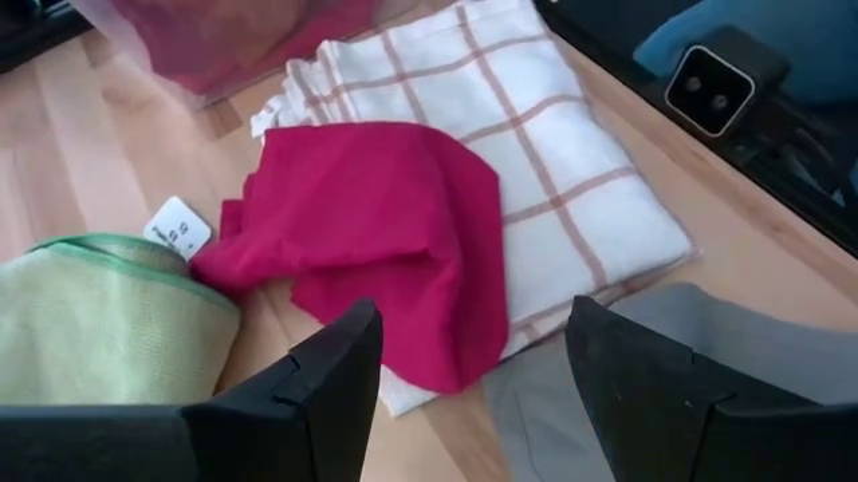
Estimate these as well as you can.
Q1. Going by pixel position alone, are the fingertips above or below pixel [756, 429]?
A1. In the 2D image, the fingertips are above pixel [756, 429].

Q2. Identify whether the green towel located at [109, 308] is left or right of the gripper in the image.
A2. I'm going with left.

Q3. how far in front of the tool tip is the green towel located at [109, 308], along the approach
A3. 9.7 centimeters or so.

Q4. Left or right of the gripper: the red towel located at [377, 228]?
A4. Left, judging by the image.

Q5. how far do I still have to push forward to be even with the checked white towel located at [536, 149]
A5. 17.8 centimeters ahead.

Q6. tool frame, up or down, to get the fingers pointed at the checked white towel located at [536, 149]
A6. It's up.

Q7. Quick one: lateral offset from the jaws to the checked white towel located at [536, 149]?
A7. Estimate: 5.4 centimeters to the right.

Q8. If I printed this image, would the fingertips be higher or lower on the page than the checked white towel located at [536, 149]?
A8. In the image, the fingertips appear lower than the checked white towel located at [536, 149].

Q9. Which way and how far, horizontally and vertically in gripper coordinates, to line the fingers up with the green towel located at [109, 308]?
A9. Go 17.5 centimeters to the left and 4.9 centimeters down.

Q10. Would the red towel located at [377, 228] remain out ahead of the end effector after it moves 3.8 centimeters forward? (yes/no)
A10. yes

